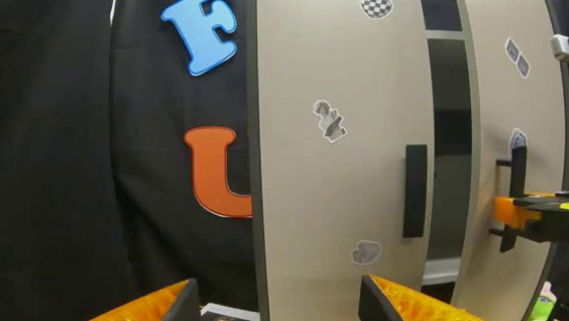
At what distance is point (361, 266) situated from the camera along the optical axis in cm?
47.1

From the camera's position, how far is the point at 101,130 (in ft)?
2.886

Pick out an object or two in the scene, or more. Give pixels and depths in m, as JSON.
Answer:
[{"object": "beige double-door shoe cabinet", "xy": [339, 80], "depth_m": 0.434}]

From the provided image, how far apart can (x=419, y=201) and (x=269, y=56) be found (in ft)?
1.024

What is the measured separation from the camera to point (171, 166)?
37.91 inches

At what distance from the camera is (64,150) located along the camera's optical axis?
2.451 ft

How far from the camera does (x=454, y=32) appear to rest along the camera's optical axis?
16.13 inches

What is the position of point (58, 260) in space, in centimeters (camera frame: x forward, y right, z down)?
(69.8, -62.8, 32.8)

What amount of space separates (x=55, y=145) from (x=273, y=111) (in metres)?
0.667

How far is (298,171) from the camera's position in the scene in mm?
457

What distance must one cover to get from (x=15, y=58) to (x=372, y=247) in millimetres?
928

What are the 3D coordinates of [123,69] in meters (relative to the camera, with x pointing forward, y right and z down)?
(0.929, -0.531, -0.335)

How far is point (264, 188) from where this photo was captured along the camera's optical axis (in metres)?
0.465

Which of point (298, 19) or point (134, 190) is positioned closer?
point (298, 19)

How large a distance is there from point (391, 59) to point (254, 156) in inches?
10.02

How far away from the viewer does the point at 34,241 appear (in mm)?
635

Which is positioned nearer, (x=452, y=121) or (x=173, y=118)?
(x=452, y=121)

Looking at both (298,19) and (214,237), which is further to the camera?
(214,237)
